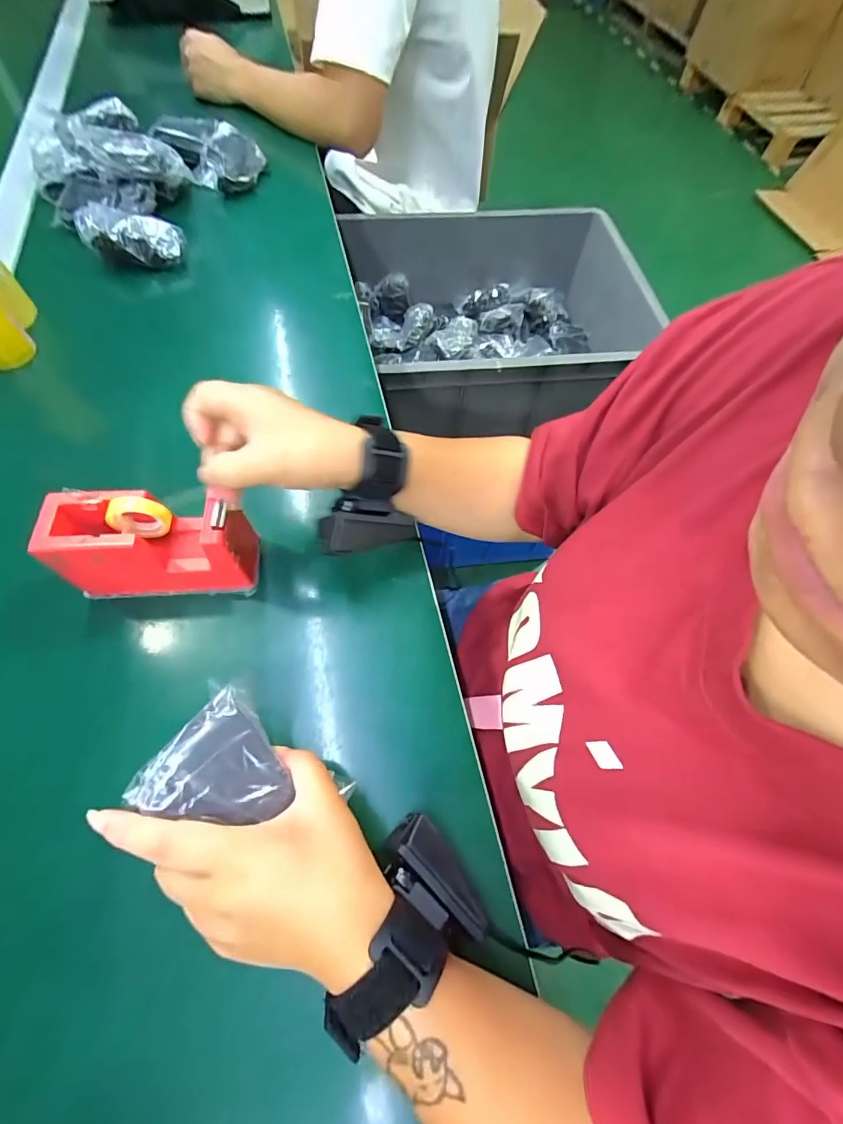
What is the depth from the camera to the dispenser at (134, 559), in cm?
34.2
